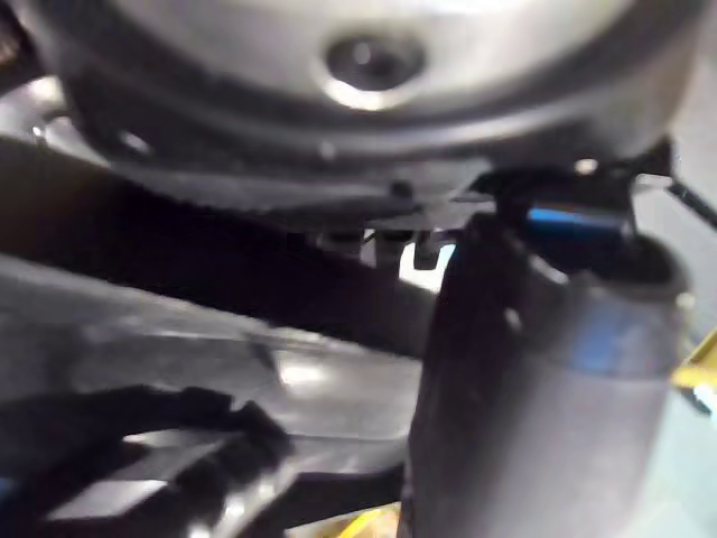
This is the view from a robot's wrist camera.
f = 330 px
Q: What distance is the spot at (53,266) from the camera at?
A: 72 millimetres.
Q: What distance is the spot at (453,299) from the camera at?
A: 61 millimetres.
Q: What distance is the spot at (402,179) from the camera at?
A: 52 millimetres.
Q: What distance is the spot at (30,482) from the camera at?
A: 90 millimetres.
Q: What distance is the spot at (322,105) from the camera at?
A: 44 millimetres.
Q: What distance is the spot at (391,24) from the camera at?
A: 38 millimetres.
